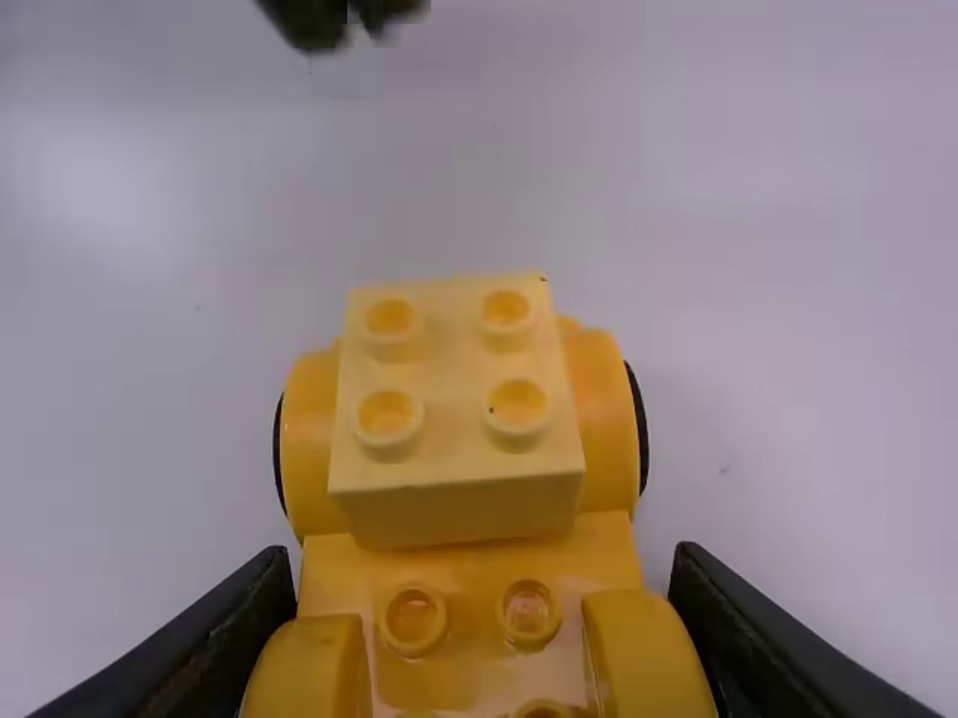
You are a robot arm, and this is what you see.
- vertical gripper-frame offset to the pale yellow two-by-two block at (x=455, y=389)?
A. down: 34 mm
B. up: 34 mm
- B
- Is the pale yellow two-by-two block at (x=455, y=389) left or right of the gripper, and by how much? A rough figure will do.
- left: 4 mm
- What's the camera depth reading for the pale yellow two-by-two block at (x=455, y=389)?
A. 136 mm
B. 83 mm
- B
